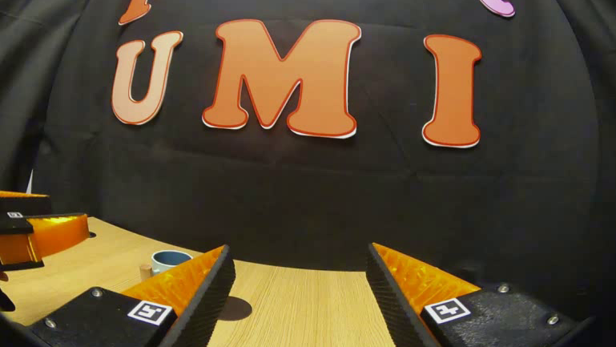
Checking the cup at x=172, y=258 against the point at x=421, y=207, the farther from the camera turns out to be the point at x=421, y=207.
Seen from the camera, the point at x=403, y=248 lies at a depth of 562 mm.
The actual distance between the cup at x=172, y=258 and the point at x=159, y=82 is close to 516 mm.
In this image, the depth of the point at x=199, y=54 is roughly 548 mm.
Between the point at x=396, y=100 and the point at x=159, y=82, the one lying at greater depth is the point at x=159, y=82.
